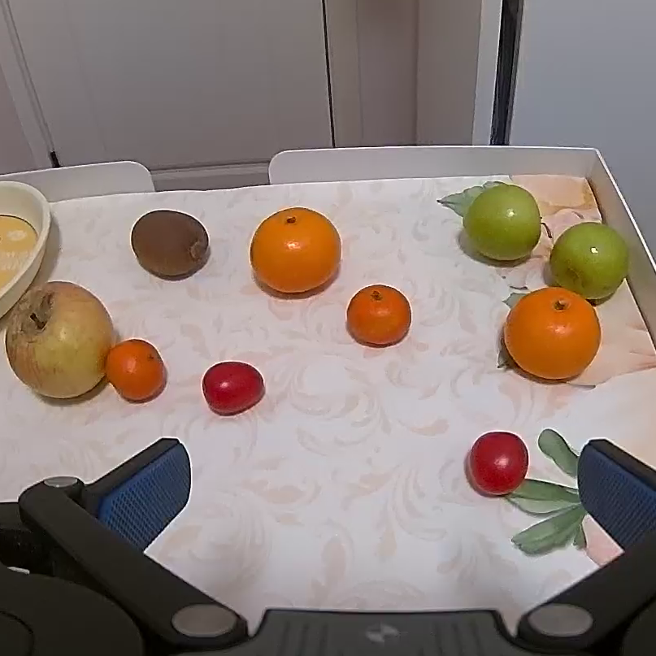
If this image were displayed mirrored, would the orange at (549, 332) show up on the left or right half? left
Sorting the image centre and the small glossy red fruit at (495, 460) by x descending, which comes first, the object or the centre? the object
